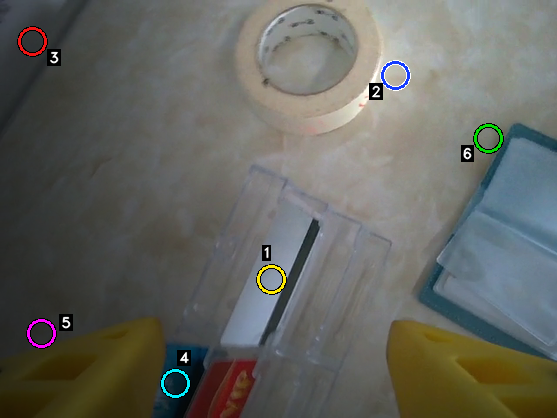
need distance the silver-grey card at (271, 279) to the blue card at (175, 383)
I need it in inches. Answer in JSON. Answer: {"estimate_in": 3.0}
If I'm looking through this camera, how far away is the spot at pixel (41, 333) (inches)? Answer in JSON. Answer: {"estimate_in": 11.9}
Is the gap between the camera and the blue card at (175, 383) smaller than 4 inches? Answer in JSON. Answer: {"estimate": false}
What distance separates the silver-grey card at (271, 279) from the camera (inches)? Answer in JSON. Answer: {"estimate_in": 7.6}
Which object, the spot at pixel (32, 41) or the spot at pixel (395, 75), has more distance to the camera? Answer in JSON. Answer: {"estimate": "spot at pixel (32, 41)"}
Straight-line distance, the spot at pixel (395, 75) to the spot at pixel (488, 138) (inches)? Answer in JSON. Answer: {"estimate_in": 3.6}
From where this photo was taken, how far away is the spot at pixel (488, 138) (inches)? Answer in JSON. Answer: {"estimate_in": 10.7}
